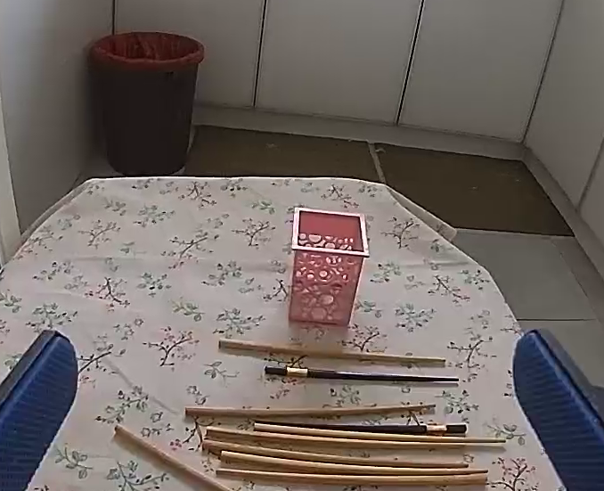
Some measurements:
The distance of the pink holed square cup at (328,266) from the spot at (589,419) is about 474 mm.
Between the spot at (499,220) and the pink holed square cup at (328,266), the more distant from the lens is the spot at (499,220).
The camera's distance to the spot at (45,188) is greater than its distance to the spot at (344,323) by 430 mm.
